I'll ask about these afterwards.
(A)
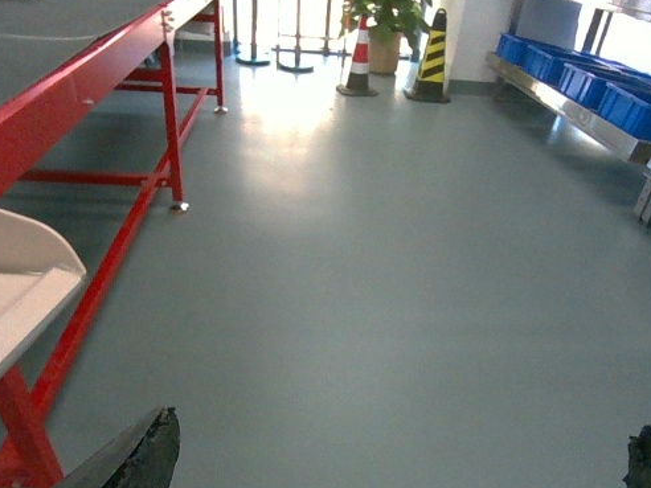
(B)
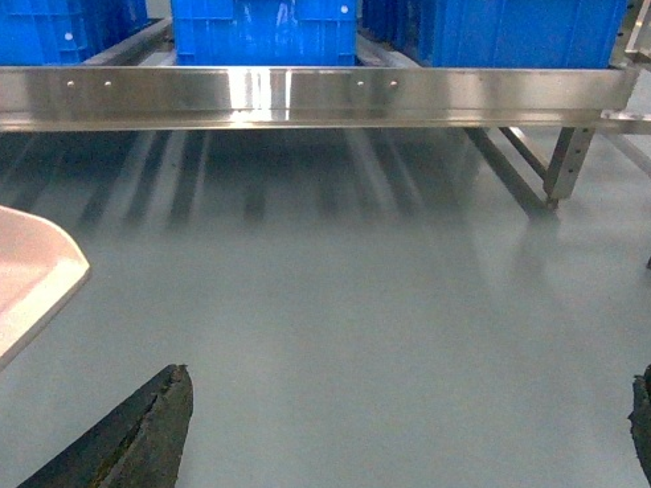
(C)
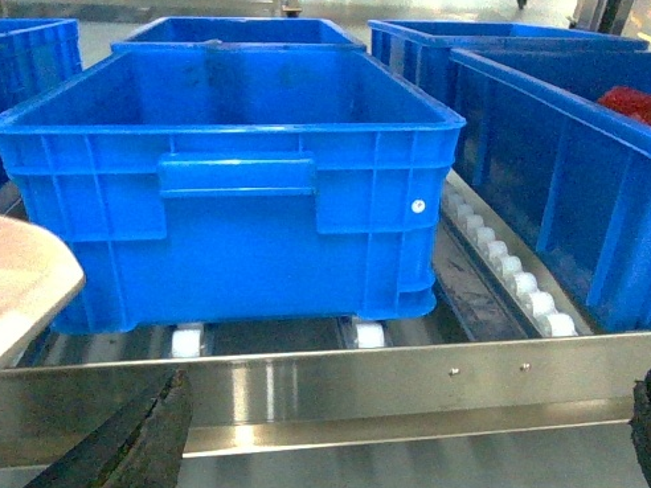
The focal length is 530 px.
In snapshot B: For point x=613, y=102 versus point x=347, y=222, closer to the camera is point x=613, y=102.
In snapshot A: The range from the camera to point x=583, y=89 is 2.80 meters.
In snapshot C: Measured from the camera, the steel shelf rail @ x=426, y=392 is 0.41 meters away.
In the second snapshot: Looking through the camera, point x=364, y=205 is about 1.26 meters away.
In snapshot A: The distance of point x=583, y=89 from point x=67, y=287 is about 3.02 meters.
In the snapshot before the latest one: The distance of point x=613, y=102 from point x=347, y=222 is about 0.56 meters.
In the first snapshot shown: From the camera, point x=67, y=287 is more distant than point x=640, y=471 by 0.21 meters.
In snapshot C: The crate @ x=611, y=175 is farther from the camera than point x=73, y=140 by 0.09 meters.
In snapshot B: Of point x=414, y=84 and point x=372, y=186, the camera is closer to point x=414, y=84.
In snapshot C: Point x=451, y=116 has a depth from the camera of 0.39 meters.
